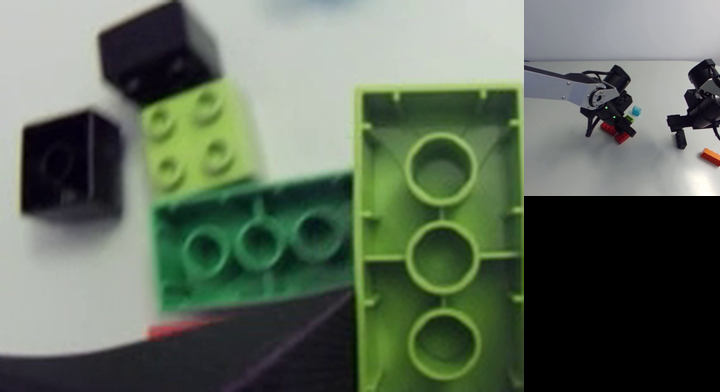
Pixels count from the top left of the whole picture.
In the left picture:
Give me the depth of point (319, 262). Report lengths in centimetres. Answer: 15.0 centimetres from the camera.
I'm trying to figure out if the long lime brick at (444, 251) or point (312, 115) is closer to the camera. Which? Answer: Going with the long lime brick at (444, 251).
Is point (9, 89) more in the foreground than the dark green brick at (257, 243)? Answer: No
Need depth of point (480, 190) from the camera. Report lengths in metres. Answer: Point (480, 190) sits about 0.105 metres away.
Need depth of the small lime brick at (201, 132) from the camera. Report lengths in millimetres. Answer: I'd estimate 168 millimetres.
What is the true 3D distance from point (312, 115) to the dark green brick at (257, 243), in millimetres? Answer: Straight line: 47 millimetres.
